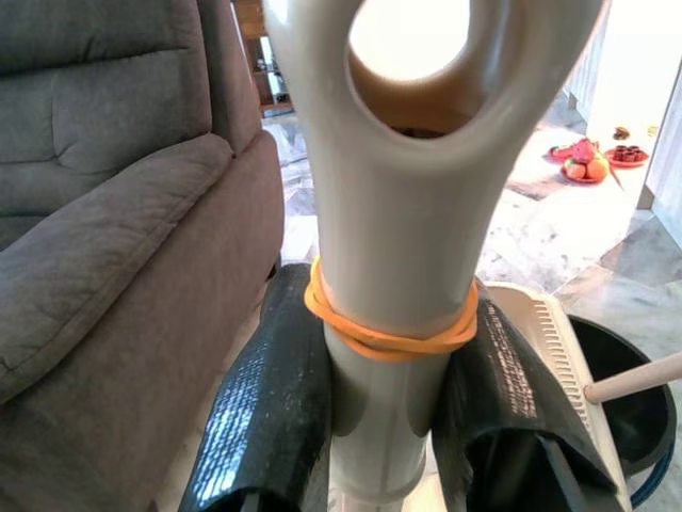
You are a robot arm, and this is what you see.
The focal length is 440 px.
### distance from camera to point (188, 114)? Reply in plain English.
Point (188, 114) has a depth from the camera of 90.7 centimeters.

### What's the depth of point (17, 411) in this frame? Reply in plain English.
By my estimate, point (17, 411) is 50.3 centimeters from the camera.

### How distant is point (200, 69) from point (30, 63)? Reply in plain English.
The Euclidean distance from point (30, 63) to point (200, 69) measures 34.9 centimeters.

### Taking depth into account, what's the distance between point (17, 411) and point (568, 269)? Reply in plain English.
Point (568, 269) lies at a distance from point (17, 411) of about 125.4 centimeters.

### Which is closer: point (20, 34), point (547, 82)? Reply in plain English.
Between point (20, 34) and point (547, 82), the one more in the foreground is point (547, 82).

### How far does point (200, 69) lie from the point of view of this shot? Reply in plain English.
In camera coordinates, point (200, 69) has a depth of 91.8 centimeters.

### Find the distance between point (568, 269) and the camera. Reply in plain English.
Measured from the camera, point (568, 269) is 123.0 centimeters away.

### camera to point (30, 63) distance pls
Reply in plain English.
The distance between the lens and point (30, 63) is 90.4 centimeters.

